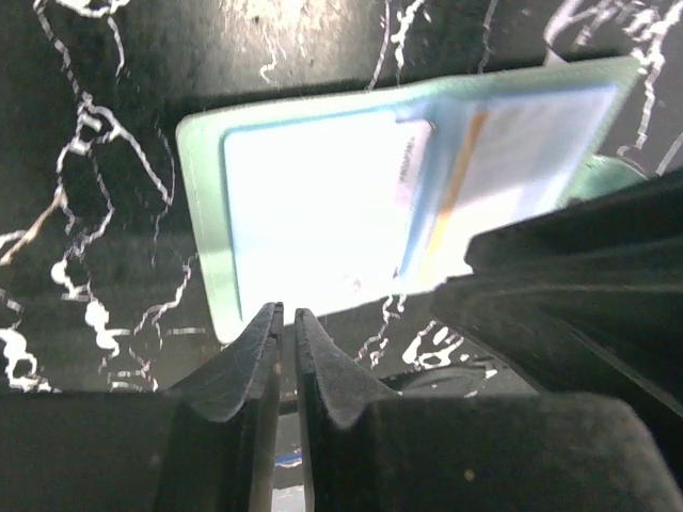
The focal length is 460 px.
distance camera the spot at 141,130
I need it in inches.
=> About 4.9 inches.
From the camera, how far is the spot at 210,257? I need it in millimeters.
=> About 167 millimeters.
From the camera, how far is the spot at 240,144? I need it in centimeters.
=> About 13.8 centimeters.
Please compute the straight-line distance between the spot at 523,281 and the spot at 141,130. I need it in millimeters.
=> About 112 millimeters.
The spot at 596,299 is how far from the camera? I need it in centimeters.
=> About 11.7 centimeters.
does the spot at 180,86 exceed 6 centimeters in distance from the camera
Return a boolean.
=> True
